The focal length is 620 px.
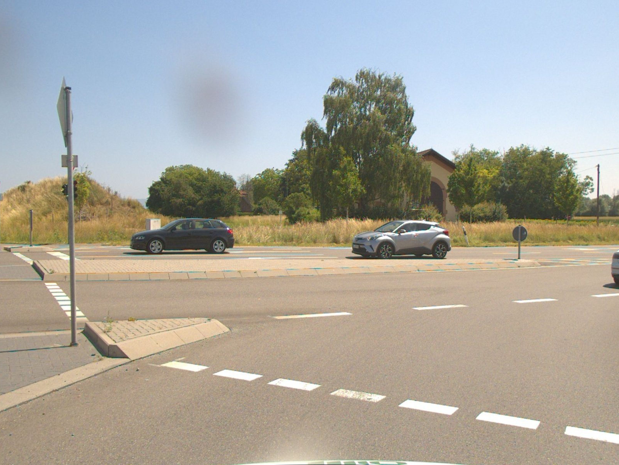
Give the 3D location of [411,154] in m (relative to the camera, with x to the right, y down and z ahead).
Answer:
(10.49, -7.71, 64.16)

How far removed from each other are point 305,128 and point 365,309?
54675 mm

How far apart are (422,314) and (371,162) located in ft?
167

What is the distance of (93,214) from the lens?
53.5 metres

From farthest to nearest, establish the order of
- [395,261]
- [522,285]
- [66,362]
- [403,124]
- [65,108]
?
[403,124] > [395,261] > [522,285] > [65,108] > [66,362]

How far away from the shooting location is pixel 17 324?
31.0 ft

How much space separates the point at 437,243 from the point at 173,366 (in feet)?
67.3

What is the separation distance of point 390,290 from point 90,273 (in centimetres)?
755

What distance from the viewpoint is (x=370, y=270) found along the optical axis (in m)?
19.8

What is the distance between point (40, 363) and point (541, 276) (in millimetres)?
16412

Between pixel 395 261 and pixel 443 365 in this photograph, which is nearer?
pixel 443 365

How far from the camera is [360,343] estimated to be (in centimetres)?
838

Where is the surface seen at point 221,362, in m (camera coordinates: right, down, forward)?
(-0.98, 1.38, 6.98)

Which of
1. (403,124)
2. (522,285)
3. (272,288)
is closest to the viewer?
(272,288)

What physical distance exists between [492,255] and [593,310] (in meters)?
15.7

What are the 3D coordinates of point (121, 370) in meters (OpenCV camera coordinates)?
(-1.95, 1.36, 6.54)

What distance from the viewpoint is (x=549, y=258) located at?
27.0 m

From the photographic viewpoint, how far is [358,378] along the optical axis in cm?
654

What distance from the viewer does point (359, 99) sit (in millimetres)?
63728

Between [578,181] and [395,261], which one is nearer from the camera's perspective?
[395,261]

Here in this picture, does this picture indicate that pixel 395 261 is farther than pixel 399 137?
No

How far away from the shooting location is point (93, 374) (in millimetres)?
6318

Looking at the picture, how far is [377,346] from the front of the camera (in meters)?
8.13
